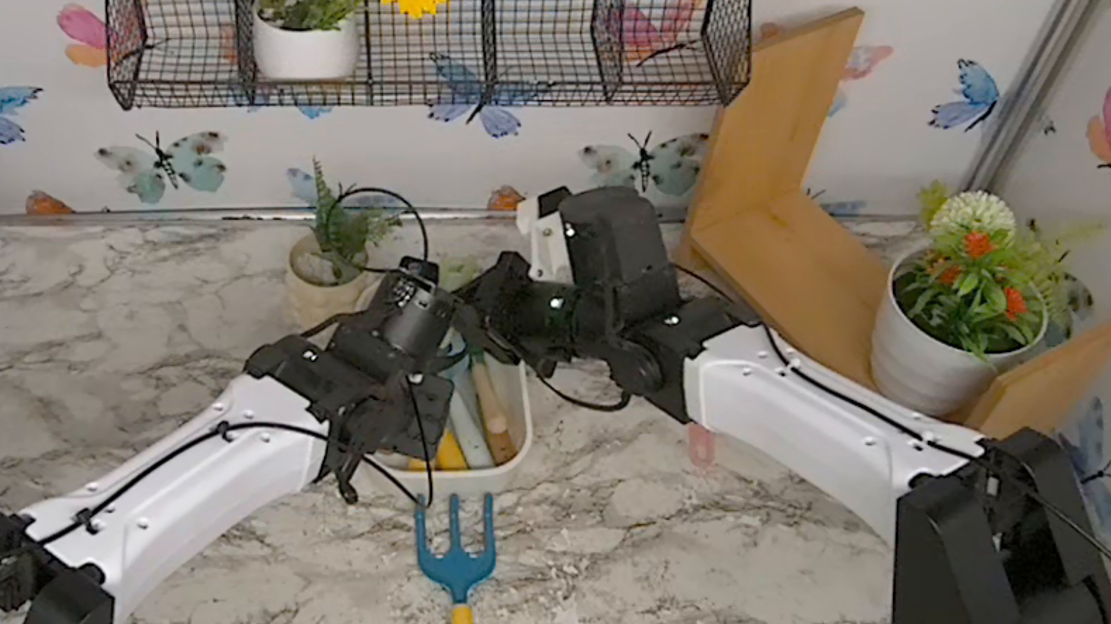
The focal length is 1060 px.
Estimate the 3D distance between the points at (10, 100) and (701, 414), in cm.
83.2
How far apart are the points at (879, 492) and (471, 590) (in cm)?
46.2
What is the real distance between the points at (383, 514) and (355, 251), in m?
0.282
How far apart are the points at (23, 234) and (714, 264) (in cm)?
78.0
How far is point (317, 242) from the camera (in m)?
1.099
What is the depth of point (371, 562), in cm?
96.4
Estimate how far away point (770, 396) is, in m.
0.623
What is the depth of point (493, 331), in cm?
80.7
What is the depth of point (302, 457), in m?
0.602
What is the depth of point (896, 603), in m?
0.545
